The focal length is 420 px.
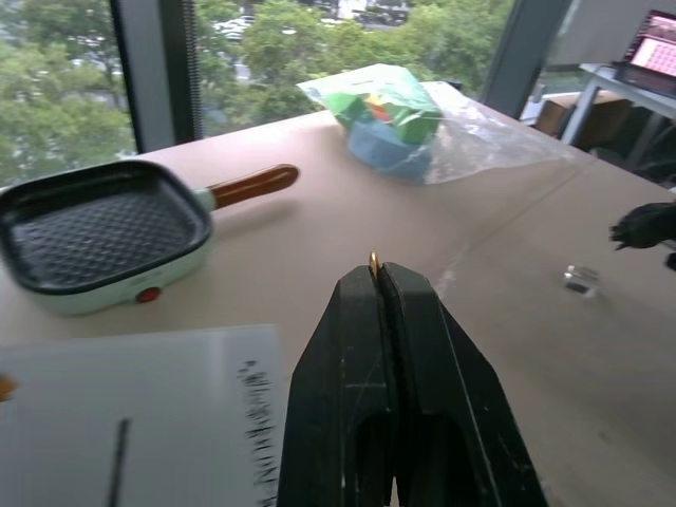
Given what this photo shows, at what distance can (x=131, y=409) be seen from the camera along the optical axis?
15.3cm

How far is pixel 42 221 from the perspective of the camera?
1.273 ft

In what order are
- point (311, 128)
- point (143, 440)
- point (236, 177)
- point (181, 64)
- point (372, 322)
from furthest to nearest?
point (181, 64) > point (311, 128) > point (236, 177) > point (143, 440) > point (372, 322)

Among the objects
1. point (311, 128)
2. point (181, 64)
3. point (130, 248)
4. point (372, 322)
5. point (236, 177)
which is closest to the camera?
point (372, 322)

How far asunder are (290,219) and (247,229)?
52 mm

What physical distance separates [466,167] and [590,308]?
0.274m

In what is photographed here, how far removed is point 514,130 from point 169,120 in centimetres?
70.1

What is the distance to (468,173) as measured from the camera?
61.6 centimetres

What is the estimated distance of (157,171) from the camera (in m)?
0.441

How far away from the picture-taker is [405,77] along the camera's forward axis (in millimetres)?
644

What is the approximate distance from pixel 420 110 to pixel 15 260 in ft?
1.588

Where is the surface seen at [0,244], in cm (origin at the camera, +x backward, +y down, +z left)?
(-35.0, -0.7, 28.7)

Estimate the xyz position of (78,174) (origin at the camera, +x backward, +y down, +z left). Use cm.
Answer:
(-42.0, -8.0, 26.3)

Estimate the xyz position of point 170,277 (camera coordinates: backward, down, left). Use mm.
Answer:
(-361, 21, 145)

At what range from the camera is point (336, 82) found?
24.75 inches

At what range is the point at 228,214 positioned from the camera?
1.511 feet

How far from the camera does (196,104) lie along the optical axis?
0.905m

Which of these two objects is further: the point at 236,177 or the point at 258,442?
the point at 236,177

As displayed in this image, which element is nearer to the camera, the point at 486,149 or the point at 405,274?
the point at 405,274

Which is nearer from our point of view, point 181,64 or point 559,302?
point 559,302

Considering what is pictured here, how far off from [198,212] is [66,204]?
13.2cm

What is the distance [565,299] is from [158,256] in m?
0.422

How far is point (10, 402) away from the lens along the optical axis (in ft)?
0.487
